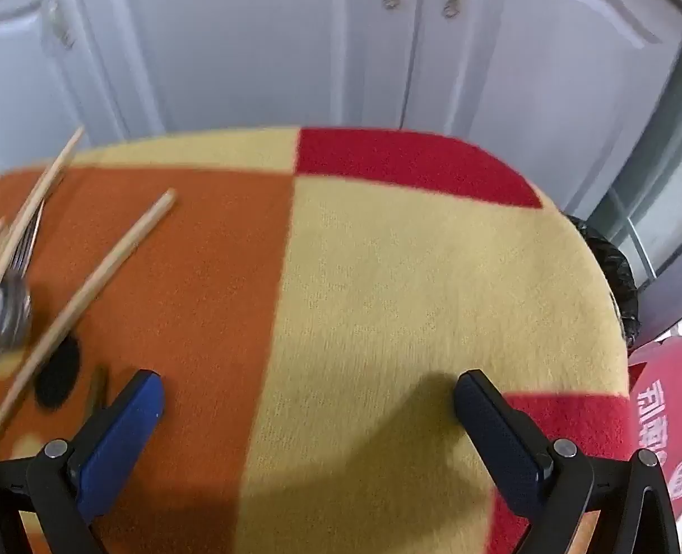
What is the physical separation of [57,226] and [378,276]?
17.6 cm

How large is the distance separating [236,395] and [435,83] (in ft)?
1.485

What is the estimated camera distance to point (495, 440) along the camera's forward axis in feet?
0.268

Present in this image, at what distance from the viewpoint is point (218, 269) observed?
134 millimetres

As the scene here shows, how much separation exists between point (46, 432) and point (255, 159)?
166mm

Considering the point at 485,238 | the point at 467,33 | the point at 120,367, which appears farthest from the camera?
the point at 467,33

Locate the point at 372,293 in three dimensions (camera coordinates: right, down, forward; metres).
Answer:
(0.012, 0.006, 0.131)

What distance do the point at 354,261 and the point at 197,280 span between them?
0.210ft

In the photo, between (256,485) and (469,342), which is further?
(469,342)

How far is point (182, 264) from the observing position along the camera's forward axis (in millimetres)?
135

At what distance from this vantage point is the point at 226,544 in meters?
0.080

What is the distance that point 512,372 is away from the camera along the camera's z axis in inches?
4.52

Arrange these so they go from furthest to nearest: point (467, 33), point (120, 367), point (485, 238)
point (467, 33) → point (485, 238) → point (120, 367)

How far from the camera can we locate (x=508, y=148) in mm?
482

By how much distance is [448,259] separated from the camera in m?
0.141

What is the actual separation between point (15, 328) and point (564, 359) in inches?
9.17

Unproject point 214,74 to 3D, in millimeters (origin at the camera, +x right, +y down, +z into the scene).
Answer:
(-166, -279, 390)

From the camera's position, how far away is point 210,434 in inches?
3.92

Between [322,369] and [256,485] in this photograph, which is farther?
[322,369]

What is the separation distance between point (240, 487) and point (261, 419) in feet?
0.080

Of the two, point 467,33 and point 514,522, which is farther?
point 467,33

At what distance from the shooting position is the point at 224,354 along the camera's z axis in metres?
0.115

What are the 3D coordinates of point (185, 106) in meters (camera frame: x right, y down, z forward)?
(-0.226, -0.256, 0.431)
